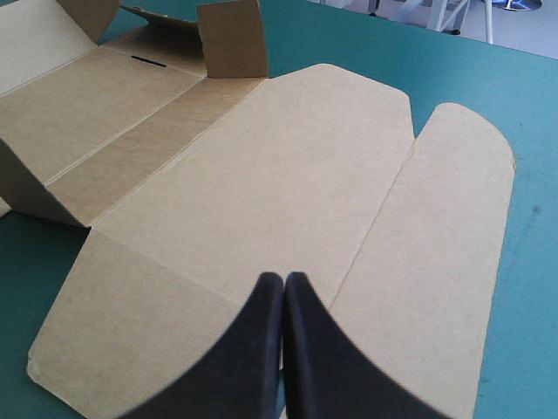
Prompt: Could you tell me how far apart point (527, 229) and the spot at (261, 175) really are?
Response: 236 millimeters

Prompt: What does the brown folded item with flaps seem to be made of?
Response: It seems to be made of cardboard.

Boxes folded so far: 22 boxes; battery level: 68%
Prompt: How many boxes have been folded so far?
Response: 22 boxes

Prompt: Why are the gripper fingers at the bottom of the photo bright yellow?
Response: The gripper fingers are not yellow; they are dark, nearly black.

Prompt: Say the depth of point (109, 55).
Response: 582 millimeters

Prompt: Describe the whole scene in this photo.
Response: An opened-out brown box with creased panels and flaps lies on a blue-green surface. Dark gripper fingers reach in from the bottom edge, and light-coloured metal legs stand on a grey floor in the background.

